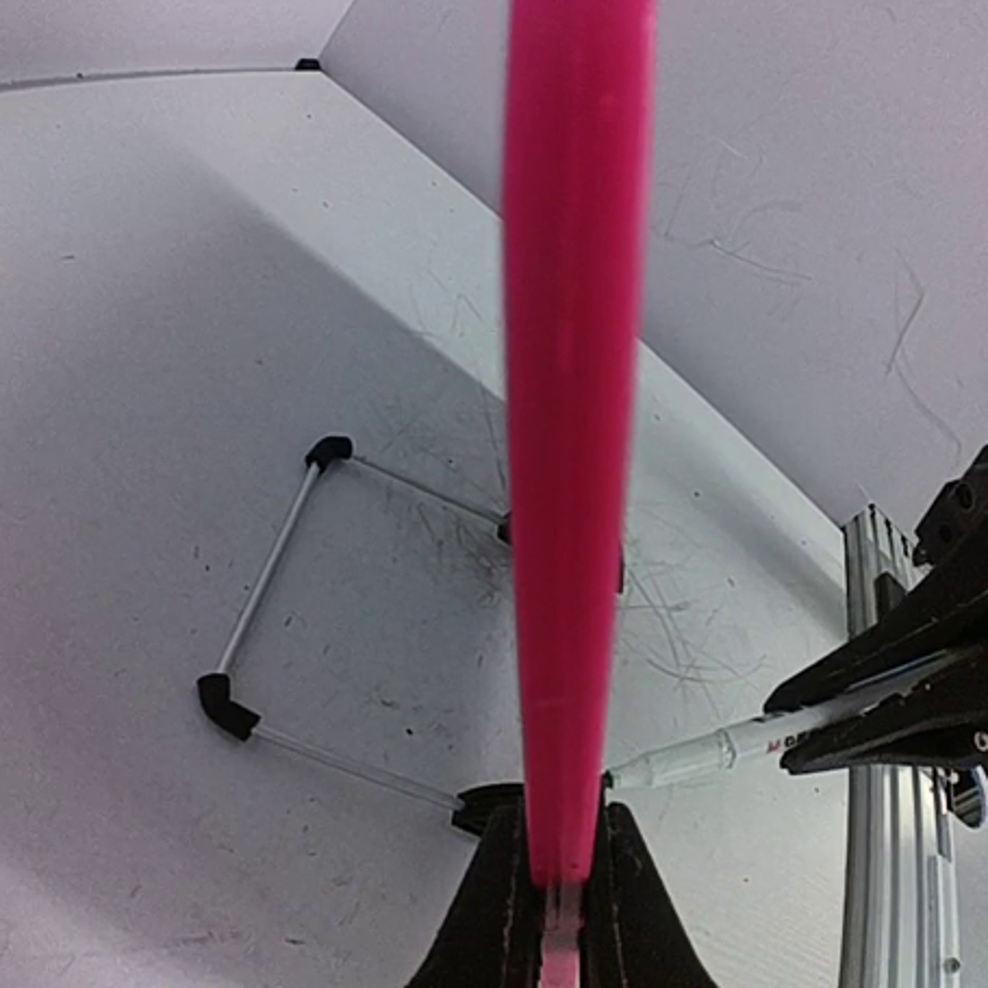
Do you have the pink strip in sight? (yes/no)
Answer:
Yes.
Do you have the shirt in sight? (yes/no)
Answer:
No.
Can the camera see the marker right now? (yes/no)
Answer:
Yes.
